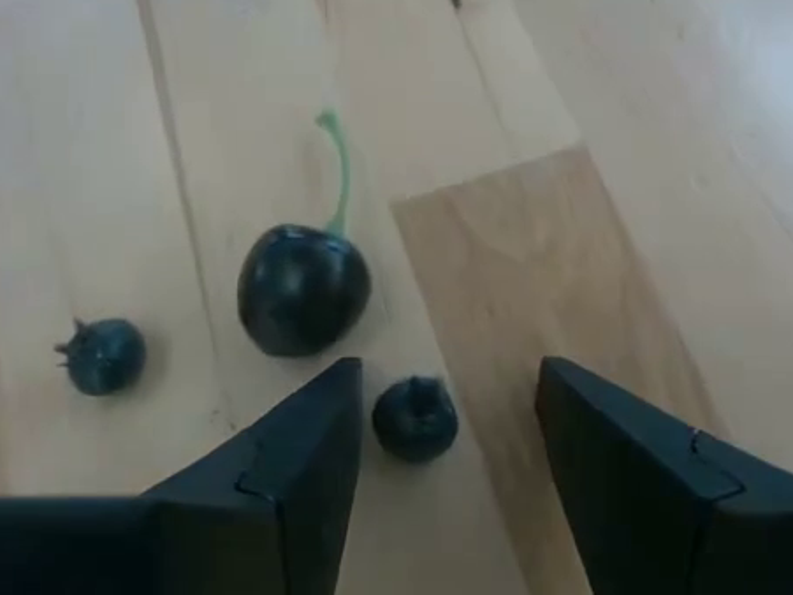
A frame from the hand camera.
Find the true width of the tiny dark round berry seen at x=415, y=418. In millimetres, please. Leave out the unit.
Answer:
15
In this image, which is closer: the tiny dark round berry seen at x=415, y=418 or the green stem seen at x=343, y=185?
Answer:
tiny dark round berry
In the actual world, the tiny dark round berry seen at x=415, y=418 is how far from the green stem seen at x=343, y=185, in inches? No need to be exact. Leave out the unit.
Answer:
2
